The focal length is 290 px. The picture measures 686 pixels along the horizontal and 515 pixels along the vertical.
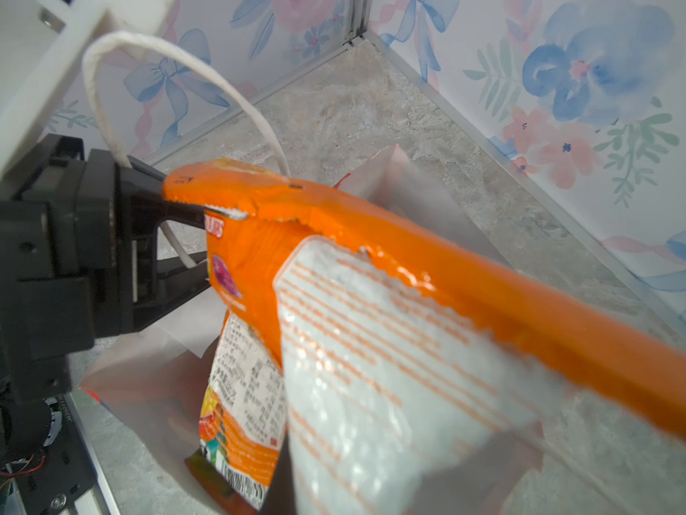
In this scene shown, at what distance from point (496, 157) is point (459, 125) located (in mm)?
86

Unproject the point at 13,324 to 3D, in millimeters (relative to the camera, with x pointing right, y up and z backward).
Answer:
(-96, -18, -75)

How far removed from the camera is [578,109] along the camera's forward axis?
1.403 ft

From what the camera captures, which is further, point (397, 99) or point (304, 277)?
point (397, 99)

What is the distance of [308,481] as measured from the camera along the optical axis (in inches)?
2.42

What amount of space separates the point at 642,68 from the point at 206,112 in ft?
2.070

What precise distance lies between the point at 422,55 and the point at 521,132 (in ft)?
0.741

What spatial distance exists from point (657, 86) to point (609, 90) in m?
0.041

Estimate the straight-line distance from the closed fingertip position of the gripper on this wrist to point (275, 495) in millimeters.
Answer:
36

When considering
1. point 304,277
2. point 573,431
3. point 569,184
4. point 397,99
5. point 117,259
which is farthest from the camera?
point 397,99

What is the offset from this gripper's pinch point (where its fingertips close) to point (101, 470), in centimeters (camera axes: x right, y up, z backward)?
(-28.4, -19.1, -23.0)

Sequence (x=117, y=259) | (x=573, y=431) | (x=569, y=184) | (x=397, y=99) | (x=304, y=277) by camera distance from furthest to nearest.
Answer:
1. (x=397, y=99)
2. (x=569, y=184)
3. (x=573, y=431)
4. (x=117, y=259)
5. (x=304, y=277)

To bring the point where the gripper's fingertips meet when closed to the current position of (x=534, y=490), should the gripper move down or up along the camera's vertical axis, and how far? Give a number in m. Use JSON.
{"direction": "down", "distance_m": 0.212}

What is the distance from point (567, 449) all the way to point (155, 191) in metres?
0.515

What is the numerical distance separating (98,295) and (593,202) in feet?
2.014

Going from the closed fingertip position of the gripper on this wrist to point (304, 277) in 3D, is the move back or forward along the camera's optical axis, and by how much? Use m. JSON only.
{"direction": "back", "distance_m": 0.020}

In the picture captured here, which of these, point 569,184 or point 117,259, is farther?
point 569,184

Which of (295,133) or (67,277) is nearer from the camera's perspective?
(67,277)

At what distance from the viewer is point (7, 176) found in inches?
3.16

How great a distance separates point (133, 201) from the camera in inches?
4.06

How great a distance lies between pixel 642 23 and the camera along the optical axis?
0.344 meters

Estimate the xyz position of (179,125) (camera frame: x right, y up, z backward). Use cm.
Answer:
(-30.6, 23.0, -50.9)

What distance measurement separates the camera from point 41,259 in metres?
0.074

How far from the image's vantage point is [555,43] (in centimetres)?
40.7

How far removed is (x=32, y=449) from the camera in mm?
305

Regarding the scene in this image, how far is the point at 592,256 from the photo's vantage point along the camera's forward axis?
0.477 metres

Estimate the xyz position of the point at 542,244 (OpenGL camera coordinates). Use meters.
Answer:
(0.305, 0.019, -0.475)
